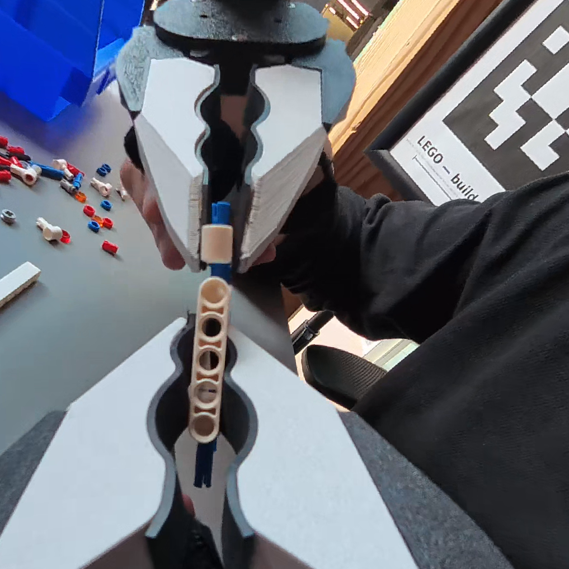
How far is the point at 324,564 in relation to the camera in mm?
61

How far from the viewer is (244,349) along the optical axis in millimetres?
116

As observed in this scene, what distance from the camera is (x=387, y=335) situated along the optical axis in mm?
451

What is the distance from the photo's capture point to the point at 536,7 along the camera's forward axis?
2.055 feet

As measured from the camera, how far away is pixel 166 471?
2.89 inches

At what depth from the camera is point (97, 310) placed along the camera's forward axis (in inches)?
9.37

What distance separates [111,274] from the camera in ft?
0.893

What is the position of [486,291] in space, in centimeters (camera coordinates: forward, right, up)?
(38.9, 15.2, -1.4)

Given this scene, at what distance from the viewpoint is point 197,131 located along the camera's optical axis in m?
0.153

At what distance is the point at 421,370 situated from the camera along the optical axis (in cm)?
38.0

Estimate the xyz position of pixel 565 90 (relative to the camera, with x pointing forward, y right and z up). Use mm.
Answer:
(612, 298, 197)

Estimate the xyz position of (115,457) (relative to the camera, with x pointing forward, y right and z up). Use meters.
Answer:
(0.075, -0.032, -0.033)
